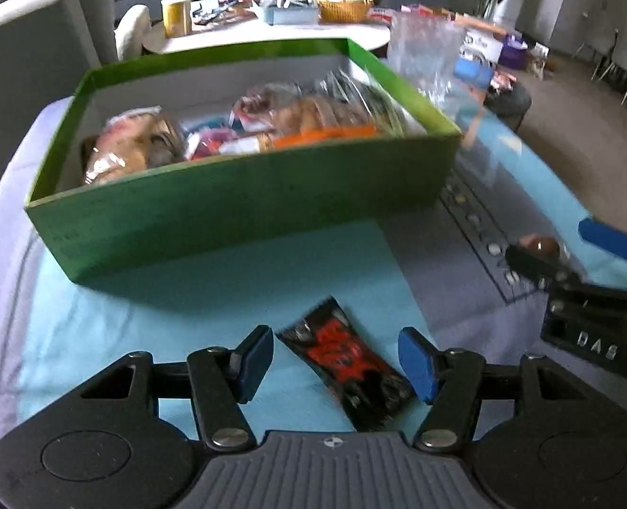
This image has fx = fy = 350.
Distance from camera to the spot at pixel (372,216): does it exceed 100 millimeters?
a: Yes
b: No

a

Is the white round table at pixel (277,29) or the green box at pixel (248,199) the nearer one?
a: the green box
b: the white round table

a

how far away is the spot at pixel (503,287) from the camera in this shot
a: 222 millimeters
b: 429 millimeters

a

Let me know the depth of the spot at pixel (66,404).
a: 61 millimeters
b: 35 millimeters
c: 20 millimeters
d: 105 millimeters

a

The spot at pixel (76,53) — depth?
a: 733 millimeters
b: 436 millimeters
c: 1233 millimeters
d: 260 millimeters

b

Give me the depth of the spot at pixel (221,27).
a: 408 millimeters
b: 190 millimeters
c: 878 millimeters

c

what is distance of the spot at pixel (192,107) to the camera
a: 729 millimeters
b: 3264 millimeters
c: 345 millimeters
d: 1543 millimeters

c

What's the camera depth reading for the spot at pixel (395,50)?
a: 343 millimeters
b: 830 millimeters
c: 221 millimeters
d: 534 millimeters

a

